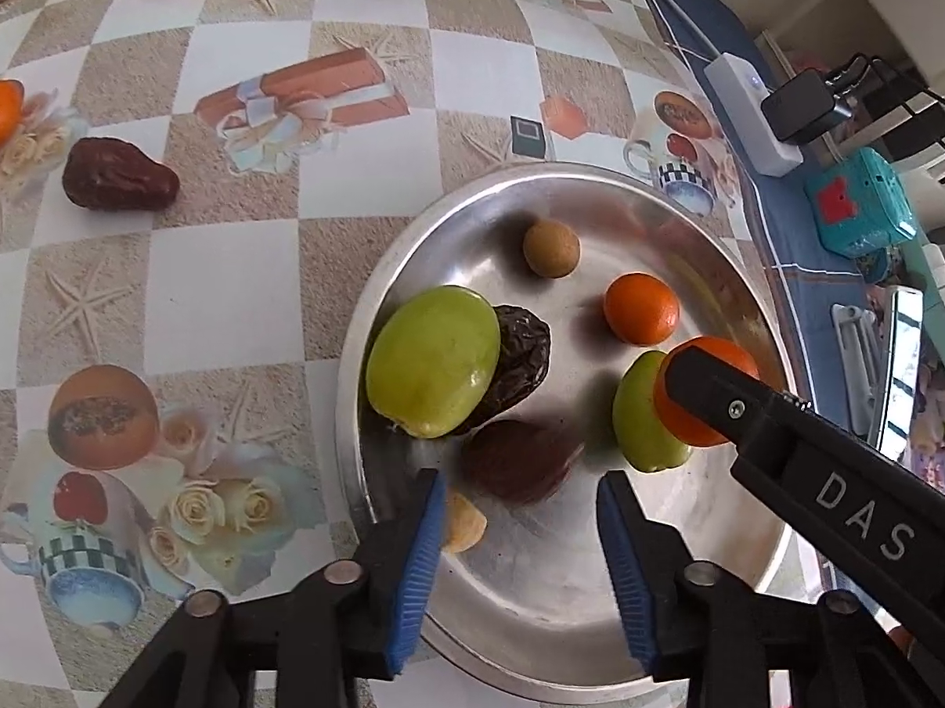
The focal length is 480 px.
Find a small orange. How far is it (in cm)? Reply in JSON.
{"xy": [641, 307], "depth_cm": 21.1}
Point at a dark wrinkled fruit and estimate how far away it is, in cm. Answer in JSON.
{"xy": [519, 462], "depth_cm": 17.7}
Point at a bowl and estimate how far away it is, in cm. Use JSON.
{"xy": [524, 611], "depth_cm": 17.8}
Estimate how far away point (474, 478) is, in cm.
18.3
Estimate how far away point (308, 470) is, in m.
0.161
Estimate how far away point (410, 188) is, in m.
0.206
